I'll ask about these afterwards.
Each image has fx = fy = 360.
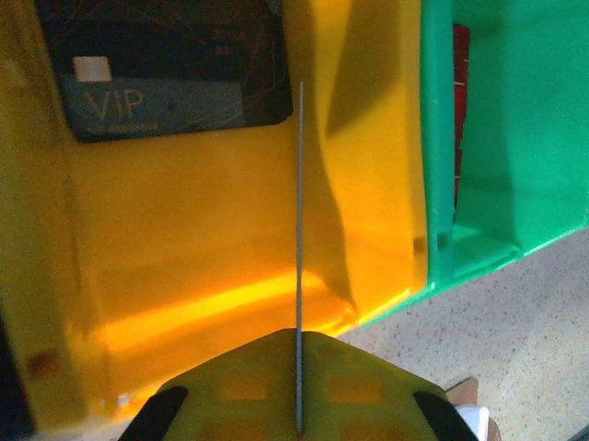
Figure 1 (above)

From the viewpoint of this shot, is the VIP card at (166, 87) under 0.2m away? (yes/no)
Yes.
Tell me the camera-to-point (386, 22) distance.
About 0.113m.
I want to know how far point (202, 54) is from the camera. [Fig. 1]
Around 0.147m.
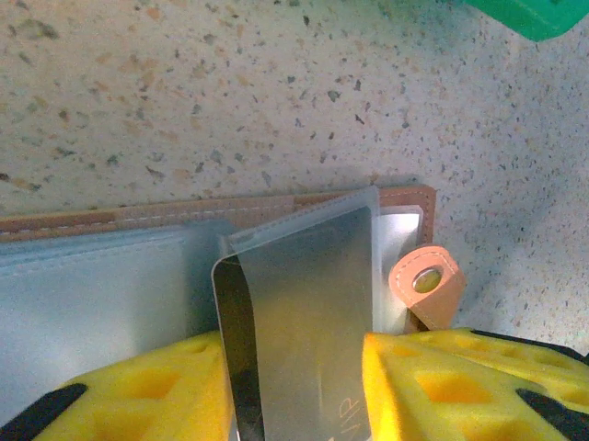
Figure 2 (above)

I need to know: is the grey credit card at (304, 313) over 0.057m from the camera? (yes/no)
Yes.
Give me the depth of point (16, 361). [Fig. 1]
Point (16, 361) sits about 0.075m away.
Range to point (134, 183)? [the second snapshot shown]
0.080m.
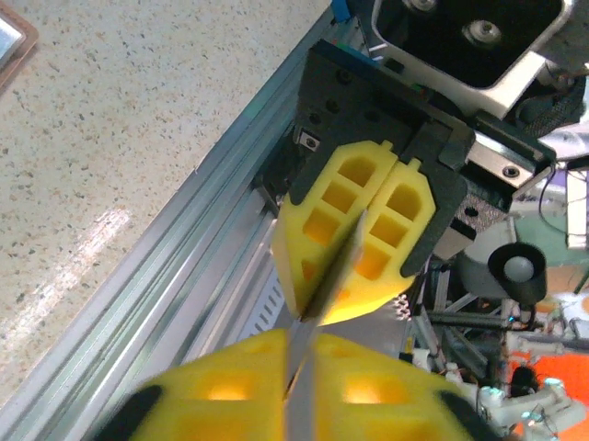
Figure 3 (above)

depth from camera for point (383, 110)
The camera is 0.134m from point (383, 110).
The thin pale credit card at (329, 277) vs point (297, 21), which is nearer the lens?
Should be the thin pale credit card at (329, 277).
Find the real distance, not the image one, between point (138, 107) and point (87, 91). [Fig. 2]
Around 0.010m, point to point.
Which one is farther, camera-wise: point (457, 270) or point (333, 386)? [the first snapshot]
The more distant is point (457, 270).
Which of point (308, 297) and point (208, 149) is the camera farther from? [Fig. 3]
Point (208, 149) is further.
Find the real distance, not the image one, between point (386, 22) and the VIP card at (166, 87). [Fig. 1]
I'd say 0.087m.
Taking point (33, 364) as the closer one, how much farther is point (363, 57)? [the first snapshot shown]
The gap is 0.047m.
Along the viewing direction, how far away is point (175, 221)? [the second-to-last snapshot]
Approximately 0.086m.
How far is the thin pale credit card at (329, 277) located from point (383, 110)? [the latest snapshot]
0.066m or so.
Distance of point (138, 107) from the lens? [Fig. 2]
0.079m, roughly.
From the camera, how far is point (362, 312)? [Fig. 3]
Close to 0.120m.
